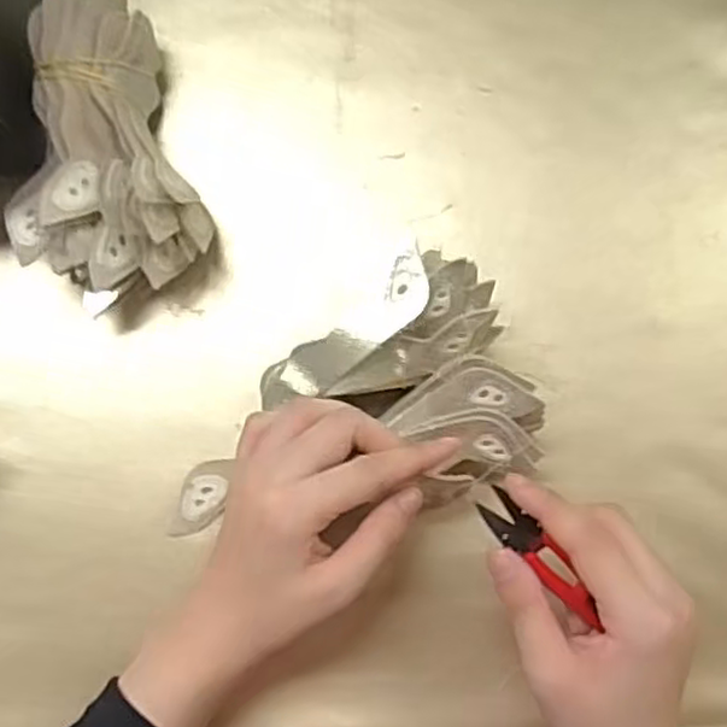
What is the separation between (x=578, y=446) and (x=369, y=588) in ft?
0.42

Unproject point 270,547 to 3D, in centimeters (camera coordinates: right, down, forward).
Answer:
(-3.8, 7.8, 33.9)

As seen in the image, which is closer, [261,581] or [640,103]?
[261,581]

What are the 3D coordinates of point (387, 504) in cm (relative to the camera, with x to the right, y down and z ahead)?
(1.1, 6.4, 35.9)

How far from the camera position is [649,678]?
0.30 m

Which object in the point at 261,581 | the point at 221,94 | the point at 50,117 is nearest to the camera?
the point at 261,581

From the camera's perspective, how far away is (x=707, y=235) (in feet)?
1.42

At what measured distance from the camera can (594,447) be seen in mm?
408

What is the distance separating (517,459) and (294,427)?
4.17 inches

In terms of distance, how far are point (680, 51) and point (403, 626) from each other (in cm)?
33.8

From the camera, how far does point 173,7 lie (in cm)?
45.2

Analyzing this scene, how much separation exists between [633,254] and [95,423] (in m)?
0.29

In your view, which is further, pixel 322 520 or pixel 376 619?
pixel 376 619

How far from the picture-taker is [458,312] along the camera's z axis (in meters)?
0.39

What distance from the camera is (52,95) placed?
401mm

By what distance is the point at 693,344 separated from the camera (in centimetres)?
42.4

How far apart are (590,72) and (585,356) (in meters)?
0.15

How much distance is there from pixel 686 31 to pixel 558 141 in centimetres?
9.3

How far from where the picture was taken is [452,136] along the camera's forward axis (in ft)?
1.44

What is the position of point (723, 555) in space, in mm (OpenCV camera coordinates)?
(190, 101, 401)

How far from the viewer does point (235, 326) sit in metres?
0.43

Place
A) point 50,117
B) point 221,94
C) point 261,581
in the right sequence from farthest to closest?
point 221,94 > point 50,117 > point 261,581

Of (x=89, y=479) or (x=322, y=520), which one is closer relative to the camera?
(x=322, y=520)
